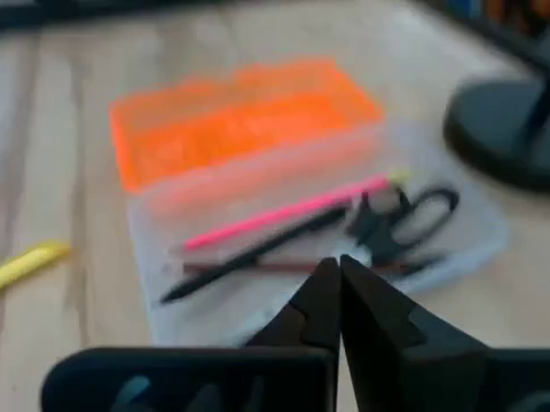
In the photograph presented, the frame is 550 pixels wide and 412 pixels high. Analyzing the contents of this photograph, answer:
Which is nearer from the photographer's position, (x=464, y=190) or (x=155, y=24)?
(x=464, y=190)

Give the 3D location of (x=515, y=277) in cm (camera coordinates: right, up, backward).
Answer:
(15.6, -4.6, -22.8)

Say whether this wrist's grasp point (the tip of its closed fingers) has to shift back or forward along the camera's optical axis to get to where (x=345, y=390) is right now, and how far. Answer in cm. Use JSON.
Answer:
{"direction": "forward", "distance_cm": 8.0}

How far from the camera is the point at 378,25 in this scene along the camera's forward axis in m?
0.50

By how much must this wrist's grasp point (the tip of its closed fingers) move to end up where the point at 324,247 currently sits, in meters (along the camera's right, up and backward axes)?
(0.015, -0.009, -0.135)

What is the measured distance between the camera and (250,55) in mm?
458

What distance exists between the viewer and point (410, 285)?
21.7cm

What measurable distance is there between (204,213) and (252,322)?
9.7 centimetres

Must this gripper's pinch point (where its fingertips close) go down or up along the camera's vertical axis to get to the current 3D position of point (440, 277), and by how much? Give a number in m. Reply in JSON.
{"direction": "down", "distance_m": 0.026}

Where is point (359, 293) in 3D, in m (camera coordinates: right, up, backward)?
(0.018, -0.019, -0.078)

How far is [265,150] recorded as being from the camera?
32.1cm

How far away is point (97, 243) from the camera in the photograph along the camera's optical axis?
0.27m

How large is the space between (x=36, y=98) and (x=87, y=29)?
17.8 cm

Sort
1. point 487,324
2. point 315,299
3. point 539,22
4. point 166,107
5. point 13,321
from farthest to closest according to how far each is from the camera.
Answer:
point 539,22
point 166,107
point 13,321
point 487,324
point 315,299

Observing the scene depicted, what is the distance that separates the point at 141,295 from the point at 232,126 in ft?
0.58

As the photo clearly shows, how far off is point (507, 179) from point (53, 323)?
33.1cm

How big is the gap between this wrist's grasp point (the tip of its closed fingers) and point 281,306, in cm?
11.8

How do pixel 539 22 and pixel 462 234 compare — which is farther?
pixel 539 22

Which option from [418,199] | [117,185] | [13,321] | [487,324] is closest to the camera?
[487,324]

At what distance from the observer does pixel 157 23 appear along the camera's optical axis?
534 mm

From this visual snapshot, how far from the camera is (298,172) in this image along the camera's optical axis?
0.995ft

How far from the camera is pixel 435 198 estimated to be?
276 mm

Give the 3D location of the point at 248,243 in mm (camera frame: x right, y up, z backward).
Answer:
(-18, -25, -253)

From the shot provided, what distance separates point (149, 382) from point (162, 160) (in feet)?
0.99

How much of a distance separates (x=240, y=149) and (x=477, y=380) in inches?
11.84

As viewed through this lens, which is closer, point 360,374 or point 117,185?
point 360,374

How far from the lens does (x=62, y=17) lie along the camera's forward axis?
0.52 m
